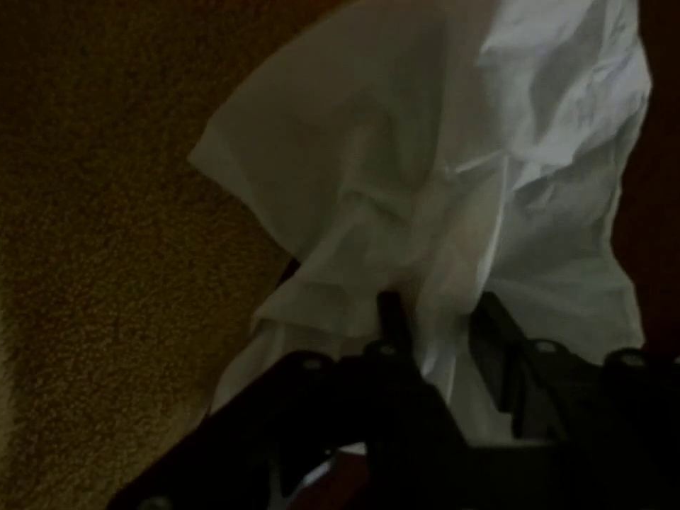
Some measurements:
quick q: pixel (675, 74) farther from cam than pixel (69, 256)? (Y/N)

Y

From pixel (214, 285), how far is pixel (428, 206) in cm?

7.2 cm

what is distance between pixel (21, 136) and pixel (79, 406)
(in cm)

8.3 cm

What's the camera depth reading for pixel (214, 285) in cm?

16.5 cm

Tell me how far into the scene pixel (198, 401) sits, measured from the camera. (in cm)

16.8 cm

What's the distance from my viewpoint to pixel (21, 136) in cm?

15.2 cm

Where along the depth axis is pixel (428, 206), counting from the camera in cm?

16.0 cm

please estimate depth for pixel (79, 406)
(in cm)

16.2 cm

